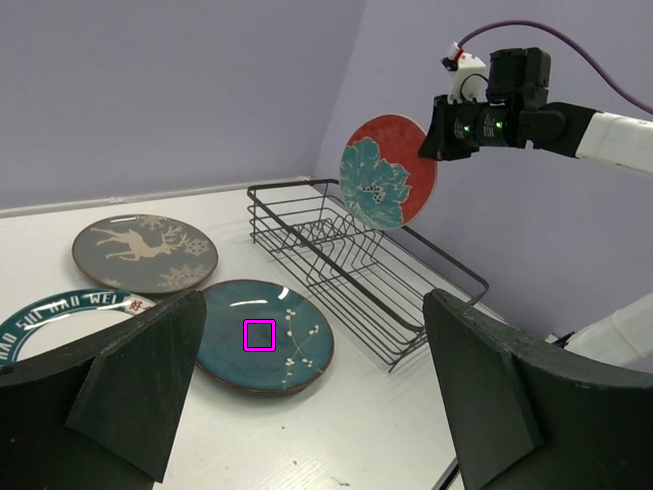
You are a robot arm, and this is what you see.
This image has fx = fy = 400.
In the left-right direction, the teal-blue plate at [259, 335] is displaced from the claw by 9.3 centimeters left.
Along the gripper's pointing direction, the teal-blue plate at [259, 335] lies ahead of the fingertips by 18.5 centimeters.
